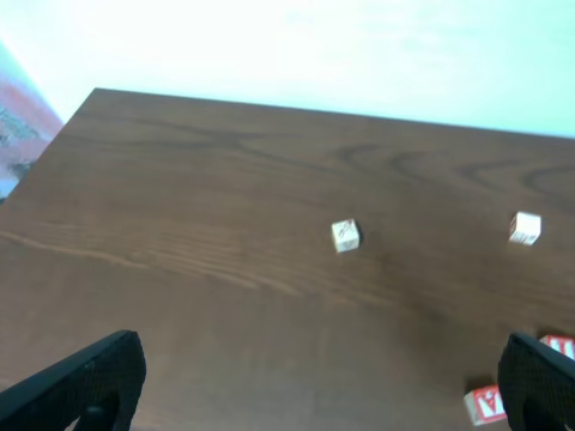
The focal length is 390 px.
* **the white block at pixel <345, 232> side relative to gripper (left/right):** right
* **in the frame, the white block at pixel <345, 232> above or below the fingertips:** above
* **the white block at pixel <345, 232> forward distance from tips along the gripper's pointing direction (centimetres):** 38.8
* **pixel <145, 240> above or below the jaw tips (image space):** above
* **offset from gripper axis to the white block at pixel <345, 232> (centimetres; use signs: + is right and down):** [3.6, 17.8]
